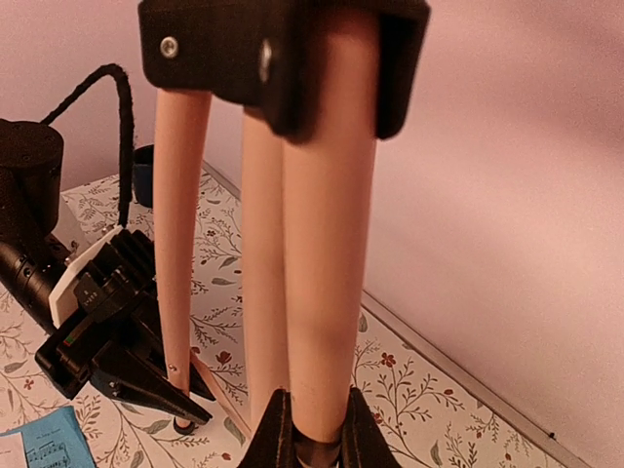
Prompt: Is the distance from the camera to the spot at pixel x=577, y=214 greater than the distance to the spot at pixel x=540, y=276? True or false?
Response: False.

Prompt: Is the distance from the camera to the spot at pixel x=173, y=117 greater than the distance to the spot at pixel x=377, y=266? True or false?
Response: False.

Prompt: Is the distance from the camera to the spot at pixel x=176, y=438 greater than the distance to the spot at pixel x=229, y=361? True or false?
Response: False.

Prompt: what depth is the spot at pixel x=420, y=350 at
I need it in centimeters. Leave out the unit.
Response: 37.0

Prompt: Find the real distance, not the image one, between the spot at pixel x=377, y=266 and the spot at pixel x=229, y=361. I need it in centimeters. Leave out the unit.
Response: 21.9

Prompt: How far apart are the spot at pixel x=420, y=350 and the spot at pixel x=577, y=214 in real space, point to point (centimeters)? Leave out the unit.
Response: 23.8

